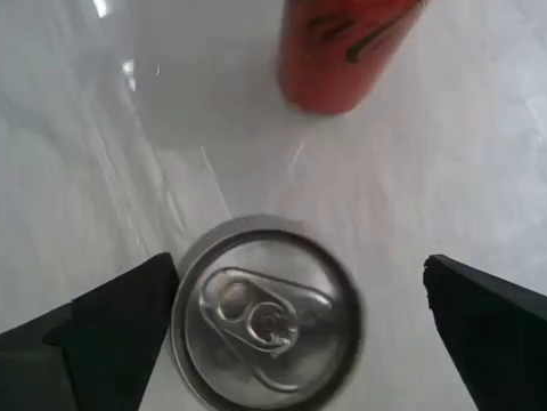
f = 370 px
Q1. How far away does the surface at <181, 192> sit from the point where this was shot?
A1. 23.4 centimetres

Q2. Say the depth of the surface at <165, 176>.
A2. 23.5 centimetres

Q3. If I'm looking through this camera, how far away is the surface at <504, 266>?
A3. 24.3 centimetres

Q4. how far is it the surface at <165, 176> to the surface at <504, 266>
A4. 22.6 centimetres

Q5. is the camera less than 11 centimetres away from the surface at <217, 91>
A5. no

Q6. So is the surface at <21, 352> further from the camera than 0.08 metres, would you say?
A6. no

